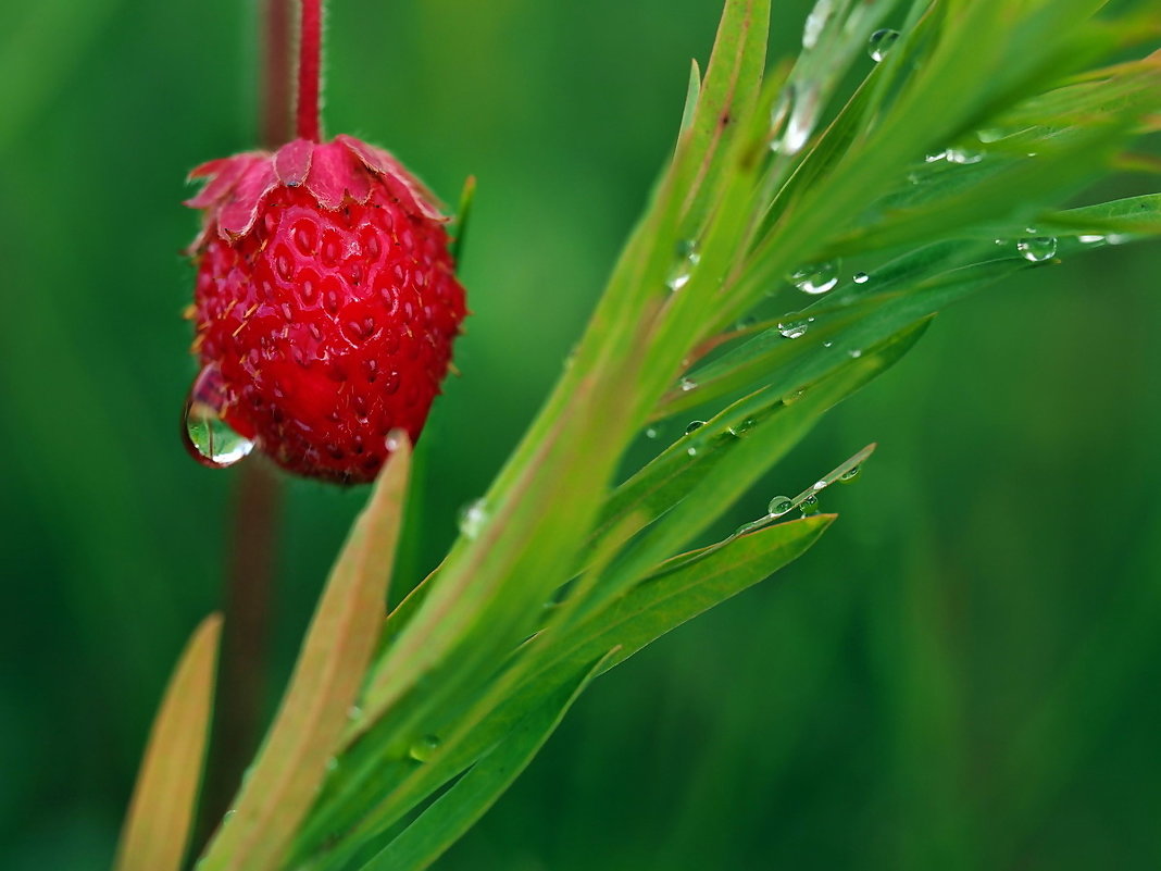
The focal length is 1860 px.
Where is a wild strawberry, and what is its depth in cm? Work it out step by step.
Position in the image: (317, 308)
Opposite edges: (308, 475), (328, 142)
Size in pixels = √((328 − 308)² + (475 − 142)²) = 334 px
Actual size ≈ 1.5 cm
Distance from the camera = focal length × actual size / size in pixels = 1860 × 1.5 / 334 = 8.4 cm
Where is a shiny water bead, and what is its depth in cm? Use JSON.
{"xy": [211, 424], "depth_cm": 8.5}
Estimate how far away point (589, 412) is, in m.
0.05
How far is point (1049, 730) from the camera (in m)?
0.10
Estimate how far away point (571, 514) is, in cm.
5.2
